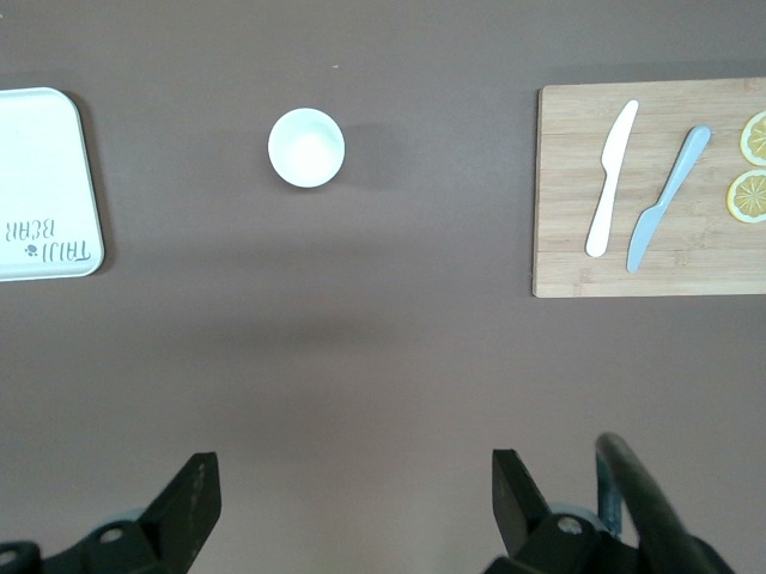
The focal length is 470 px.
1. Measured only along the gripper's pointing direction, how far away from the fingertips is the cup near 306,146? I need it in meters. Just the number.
0.376
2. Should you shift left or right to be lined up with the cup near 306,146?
left
